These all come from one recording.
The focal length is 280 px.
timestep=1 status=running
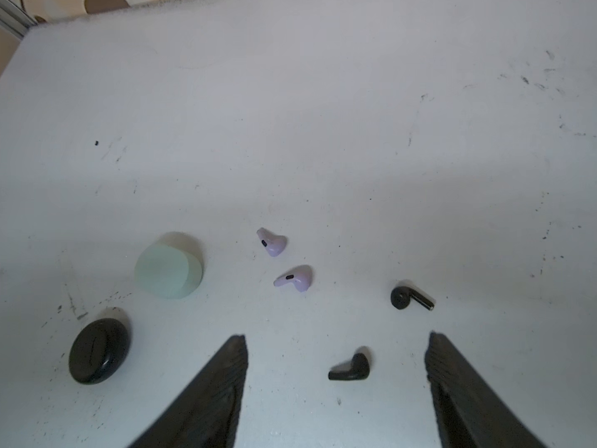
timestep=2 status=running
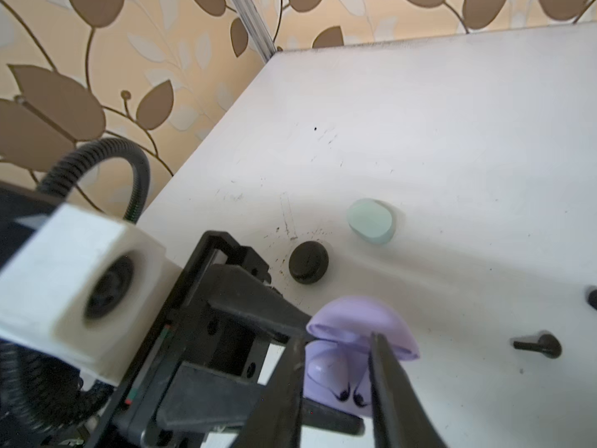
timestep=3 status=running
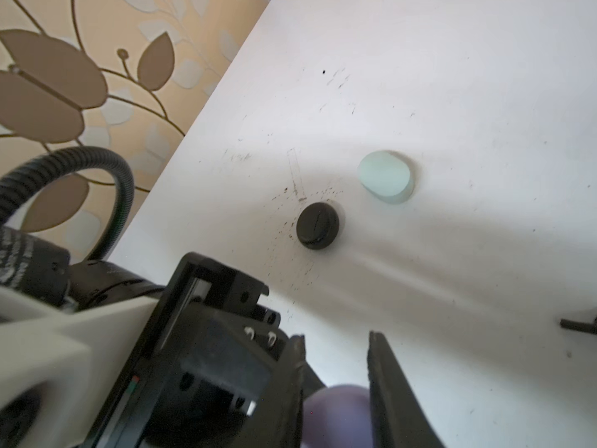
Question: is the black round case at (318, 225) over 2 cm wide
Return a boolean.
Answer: True

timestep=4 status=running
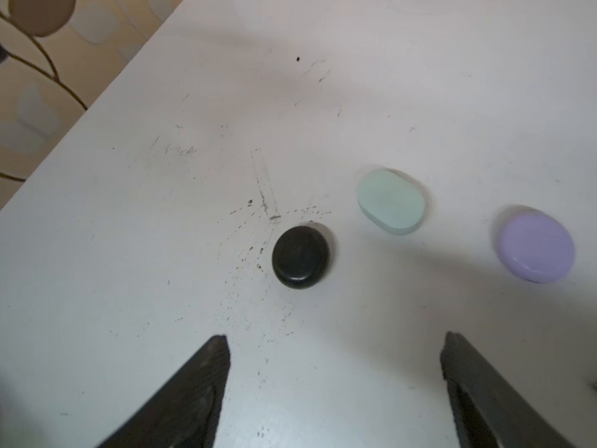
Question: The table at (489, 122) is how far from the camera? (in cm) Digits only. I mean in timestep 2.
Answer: 38.0

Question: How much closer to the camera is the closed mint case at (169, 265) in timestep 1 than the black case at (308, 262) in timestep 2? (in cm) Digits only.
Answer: 7.2

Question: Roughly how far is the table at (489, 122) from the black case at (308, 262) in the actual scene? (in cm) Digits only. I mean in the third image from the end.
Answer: 29.6

